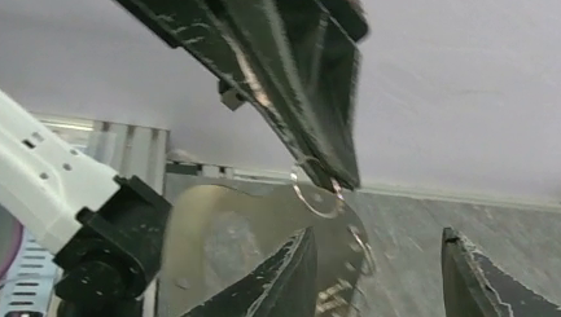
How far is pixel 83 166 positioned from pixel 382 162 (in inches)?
19.90

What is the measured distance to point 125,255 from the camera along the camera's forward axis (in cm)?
43.5

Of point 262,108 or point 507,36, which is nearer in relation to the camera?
point 262,108

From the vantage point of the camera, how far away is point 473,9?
2.350 ft

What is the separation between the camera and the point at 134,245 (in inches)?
17.40

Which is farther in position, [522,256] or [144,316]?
[522,256]

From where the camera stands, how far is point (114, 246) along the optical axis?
17.03 inches

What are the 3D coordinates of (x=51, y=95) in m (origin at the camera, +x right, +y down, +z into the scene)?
(-0.274, -0.077, 0.749)

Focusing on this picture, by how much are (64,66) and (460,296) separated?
702 mm

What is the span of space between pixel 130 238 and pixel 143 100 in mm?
352

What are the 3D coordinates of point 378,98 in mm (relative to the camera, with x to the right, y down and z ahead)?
(142, -85, 791)

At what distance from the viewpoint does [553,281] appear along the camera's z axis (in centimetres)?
71.6

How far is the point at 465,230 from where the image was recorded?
764mm

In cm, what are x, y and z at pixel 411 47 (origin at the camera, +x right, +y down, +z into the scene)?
(17.8, -15.1, 74.5)

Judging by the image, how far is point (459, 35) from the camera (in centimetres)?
73.8

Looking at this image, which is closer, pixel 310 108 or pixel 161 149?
pixel 310 108

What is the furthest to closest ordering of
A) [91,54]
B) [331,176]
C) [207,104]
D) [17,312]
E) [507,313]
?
[207,104]
[91,54]
[17,312]
[331,176]
[507,313]

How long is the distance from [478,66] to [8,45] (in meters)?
0.590

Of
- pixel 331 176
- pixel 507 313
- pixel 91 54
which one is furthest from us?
pixel 91 54

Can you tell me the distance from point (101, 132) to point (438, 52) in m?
0.452

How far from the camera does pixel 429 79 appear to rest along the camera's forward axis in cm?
77.9

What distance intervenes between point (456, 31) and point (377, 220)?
27.8cm

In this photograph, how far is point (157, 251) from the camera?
45.5 centimetres
